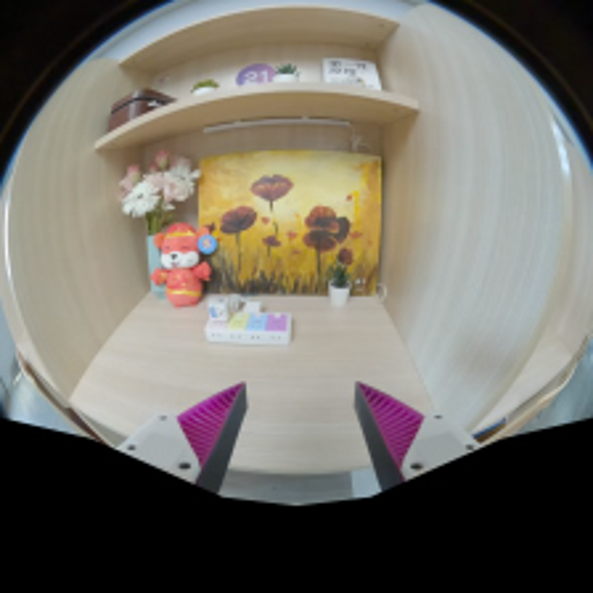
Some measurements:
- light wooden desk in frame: true
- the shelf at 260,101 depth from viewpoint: 0.34 meters
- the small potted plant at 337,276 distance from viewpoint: 0.59 meters
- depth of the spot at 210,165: 0.53 meters
